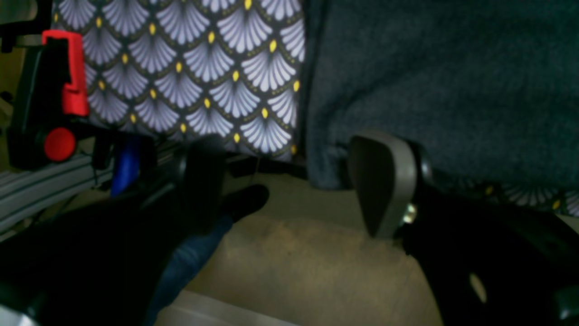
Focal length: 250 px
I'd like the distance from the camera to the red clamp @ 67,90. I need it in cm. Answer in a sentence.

The camera is 16.7cm from the red clamp @ 67,90.

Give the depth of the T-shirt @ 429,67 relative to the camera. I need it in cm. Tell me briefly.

Maybe 12.8cm.

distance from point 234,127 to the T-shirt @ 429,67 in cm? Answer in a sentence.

That's roughly 11.8cm.

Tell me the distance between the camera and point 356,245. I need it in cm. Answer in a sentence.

I'd say 103.2cm.

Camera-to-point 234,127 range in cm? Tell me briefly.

Estimated at 16.1cm.

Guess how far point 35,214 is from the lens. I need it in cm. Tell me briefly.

Somewhere near 37.9cm.

